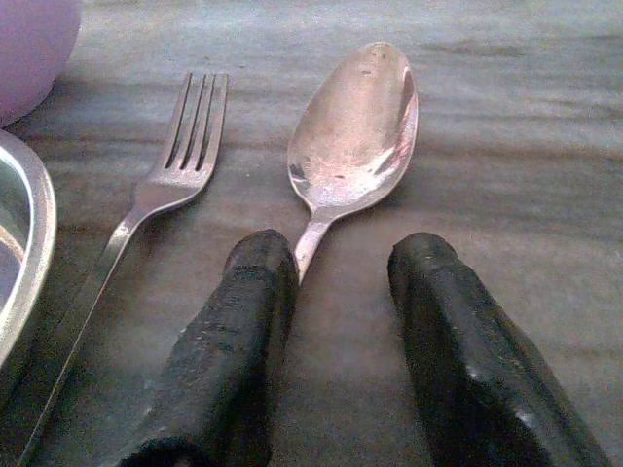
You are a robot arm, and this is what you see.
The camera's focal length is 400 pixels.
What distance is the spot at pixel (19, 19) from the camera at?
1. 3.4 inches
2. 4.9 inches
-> 2
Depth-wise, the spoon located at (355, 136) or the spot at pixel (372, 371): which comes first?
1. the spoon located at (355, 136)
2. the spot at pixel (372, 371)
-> 2
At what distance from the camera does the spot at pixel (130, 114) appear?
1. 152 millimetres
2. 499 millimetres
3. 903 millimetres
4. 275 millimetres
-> 1
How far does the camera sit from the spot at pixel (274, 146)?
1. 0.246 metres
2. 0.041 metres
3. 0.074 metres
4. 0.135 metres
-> 4
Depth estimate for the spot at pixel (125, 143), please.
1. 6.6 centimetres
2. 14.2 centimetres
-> 2
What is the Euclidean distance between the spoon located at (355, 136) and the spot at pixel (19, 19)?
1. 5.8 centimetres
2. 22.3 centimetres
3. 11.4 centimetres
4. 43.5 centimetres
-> 3
